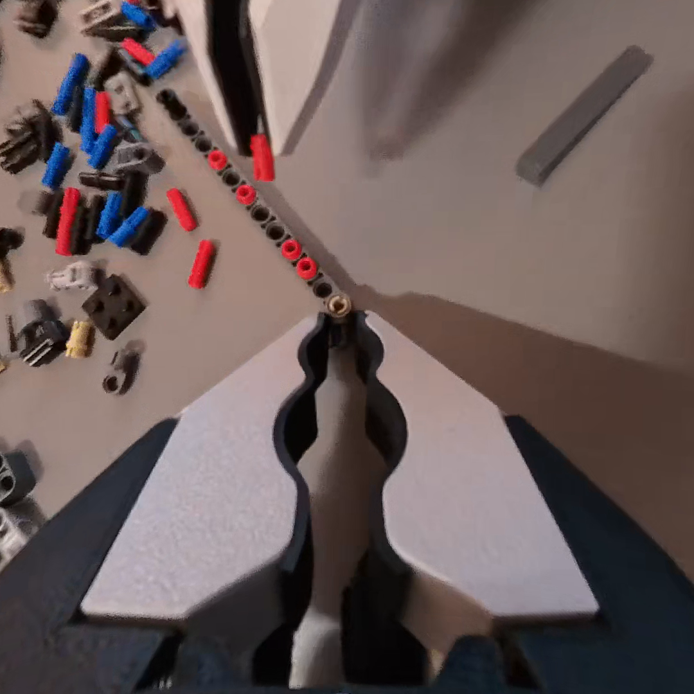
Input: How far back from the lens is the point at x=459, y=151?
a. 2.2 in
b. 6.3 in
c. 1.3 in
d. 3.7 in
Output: b. 6.3 in
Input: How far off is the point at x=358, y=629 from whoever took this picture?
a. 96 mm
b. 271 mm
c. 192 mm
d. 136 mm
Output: d. 136 mm
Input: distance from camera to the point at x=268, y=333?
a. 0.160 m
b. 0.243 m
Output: a. 0.160 m
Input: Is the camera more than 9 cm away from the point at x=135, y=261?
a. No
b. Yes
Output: b. Yes
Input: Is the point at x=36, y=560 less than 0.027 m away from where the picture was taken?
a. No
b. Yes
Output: a. No
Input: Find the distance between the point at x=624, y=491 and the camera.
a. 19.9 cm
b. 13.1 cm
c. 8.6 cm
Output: b. 13.1 cm
